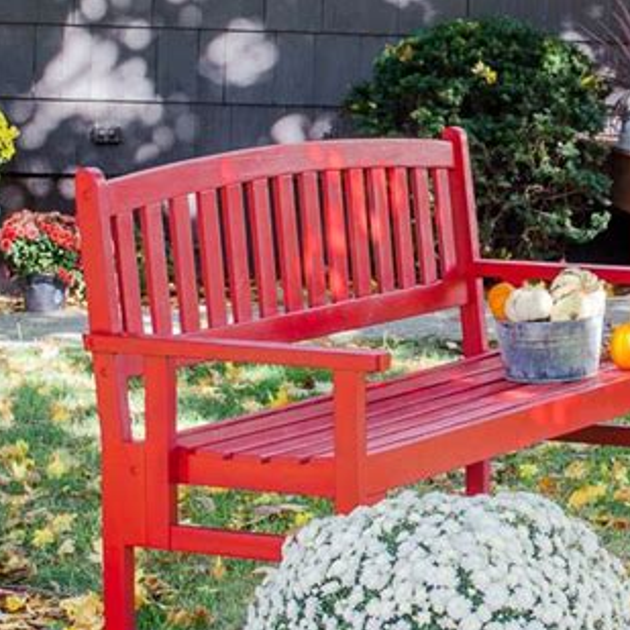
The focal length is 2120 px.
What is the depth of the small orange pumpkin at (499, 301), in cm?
546.7
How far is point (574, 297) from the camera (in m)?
5.102
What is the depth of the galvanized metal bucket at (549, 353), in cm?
505.5
